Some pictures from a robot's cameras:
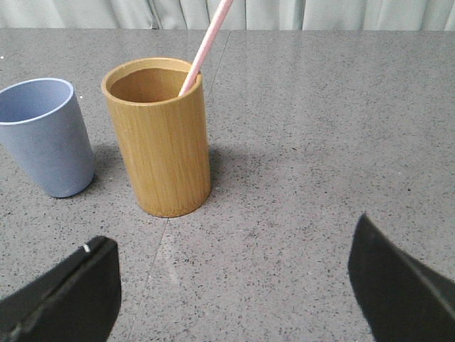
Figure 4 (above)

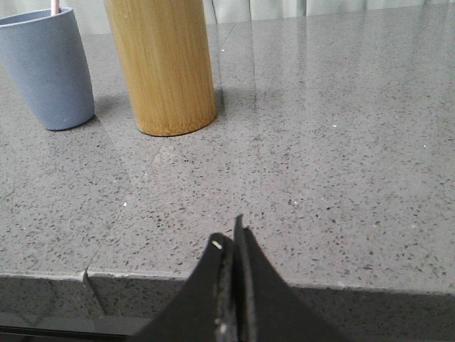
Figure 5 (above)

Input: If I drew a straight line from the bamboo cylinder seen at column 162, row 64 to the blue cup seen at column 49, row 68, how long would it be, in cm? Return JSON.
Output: {"answer_cm": 11.2}
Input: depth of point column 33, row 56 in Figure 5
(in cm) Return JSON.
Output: {"answer_cm": 31.0}
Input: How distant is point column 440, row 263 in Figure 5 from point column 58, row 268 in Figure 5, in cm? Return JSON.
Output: {"answer_cm": 20.1}
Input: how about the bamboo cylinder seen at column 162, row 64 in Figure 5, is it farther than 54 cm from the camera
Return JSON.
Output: {"answer": false}
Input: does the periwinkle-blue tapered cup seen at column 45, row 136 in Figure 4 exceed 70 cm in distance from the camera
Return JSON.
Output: {"answer": false}
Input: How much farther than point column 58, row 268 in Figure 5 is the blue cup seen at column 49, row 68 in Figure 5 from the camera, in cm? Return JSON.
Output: {"answer_cm": 12.0}
